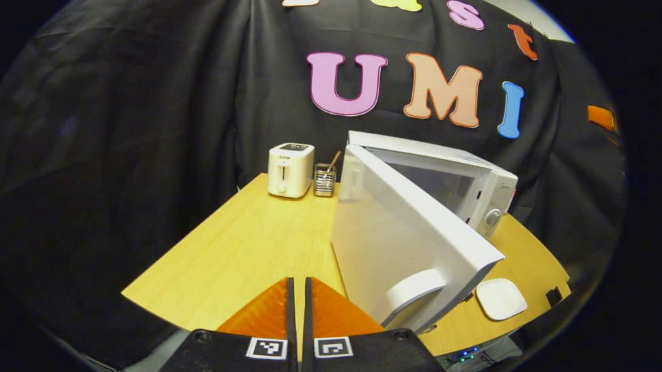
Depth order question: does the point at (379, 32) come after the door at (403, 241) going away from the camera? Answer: Yes.
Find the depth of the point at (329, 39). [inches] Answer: 27.0 inches.
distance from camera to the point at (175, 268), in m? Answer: 0.301 metres.
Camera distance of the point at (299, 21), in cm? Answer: 65.4 centimetres.
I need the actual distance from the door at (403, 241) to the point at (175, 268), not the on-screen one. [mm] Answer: 383 millimetres.
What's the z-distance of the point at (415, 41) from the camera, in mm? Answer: 642 millimetres.
